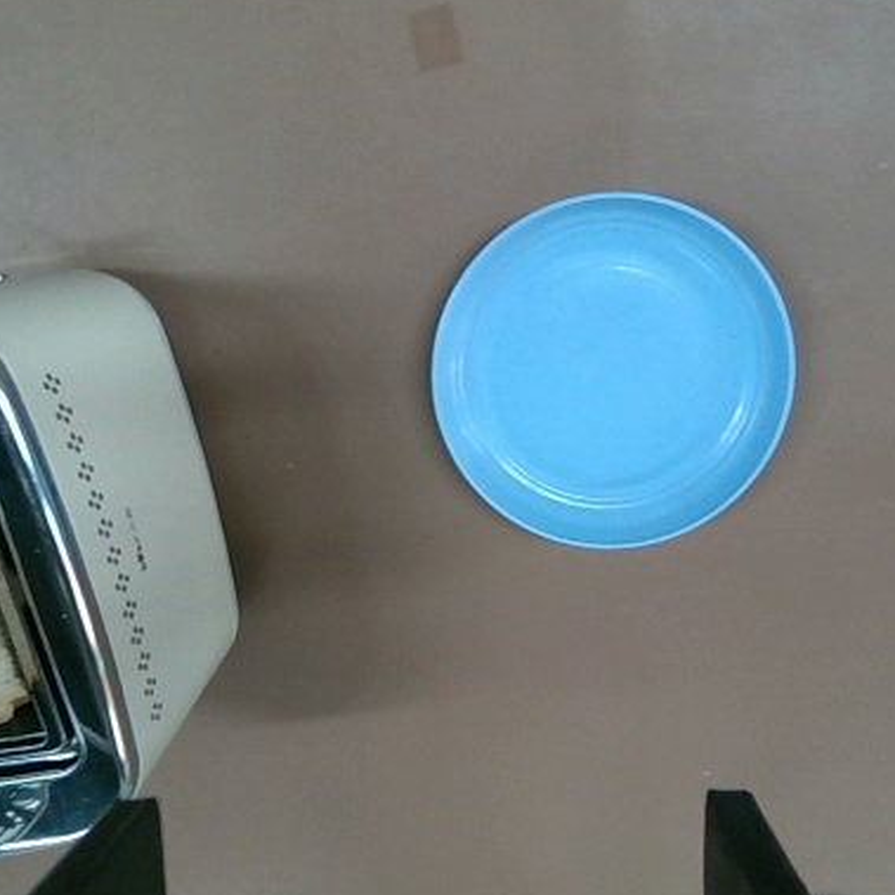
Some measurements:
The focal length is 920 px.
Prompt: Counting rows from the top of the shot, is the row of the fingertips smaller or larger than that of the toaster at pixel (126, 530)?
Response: larger

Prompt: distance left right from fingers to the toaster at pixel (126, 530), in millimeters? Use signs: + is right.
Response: -161

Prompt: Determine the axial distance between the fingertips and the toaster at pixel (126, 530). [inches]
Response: 10.1

